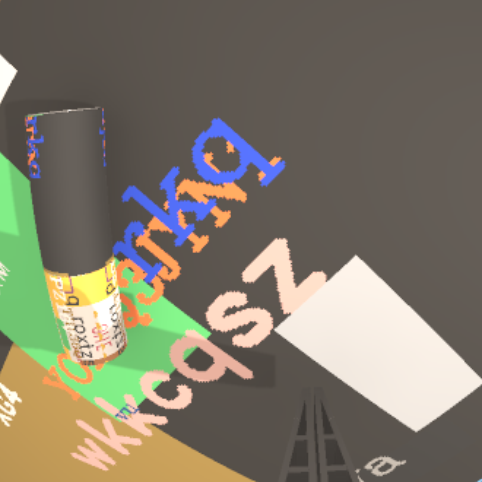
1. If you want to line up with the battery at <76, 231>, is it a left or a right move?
left
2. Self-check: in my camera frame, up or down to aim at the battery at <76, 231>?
up
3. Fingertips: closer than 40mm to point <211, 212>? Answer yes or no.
No
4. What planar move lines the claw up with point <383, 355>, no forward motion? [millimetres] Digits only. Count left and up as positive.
[-24, 9]
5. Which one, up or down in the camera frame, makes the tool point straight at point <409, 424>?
down
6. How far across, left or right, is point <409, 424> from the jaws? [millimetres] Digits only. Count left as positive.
-41
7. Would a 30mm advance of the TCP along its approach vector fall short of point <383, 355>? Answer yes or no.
No
